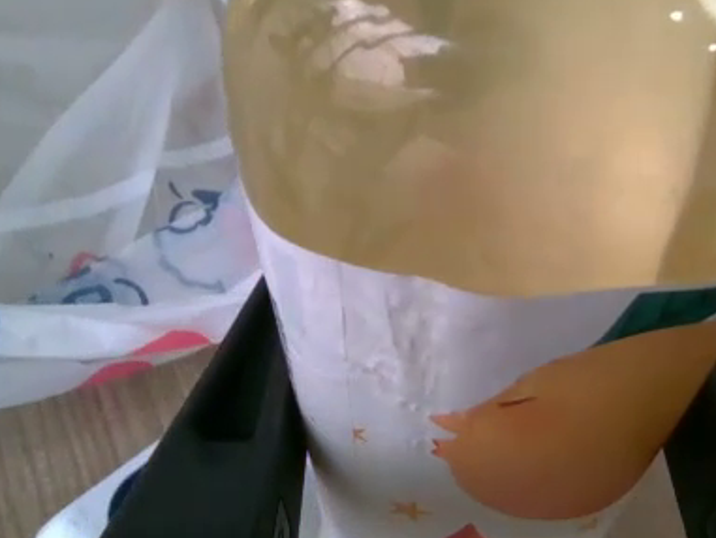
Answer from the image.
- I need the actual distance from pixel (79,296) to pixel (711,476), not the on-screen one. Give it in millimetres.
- Pixel (711,476) lies at a distance from pixel (79,296) of about 213 millimetres.
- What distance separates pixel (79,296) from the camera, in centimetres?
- Seen from the camera, pixel (79,296) lies at a depth of 23.1 centimetres.
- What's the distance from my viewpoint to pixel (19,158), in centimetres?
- From the viewpoint of this photo, pixel (19,158) is 25.4 centimetres away.
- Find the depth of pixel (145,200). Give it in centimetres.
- The range from the camera to pixel (145,200) is 26.6 centimetres.
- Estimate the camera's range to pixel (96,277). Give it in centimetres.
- Pixel (96,277) is at a depth of 23.8 centimetres.
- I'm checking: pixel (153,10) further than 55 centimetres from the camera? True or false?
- False.
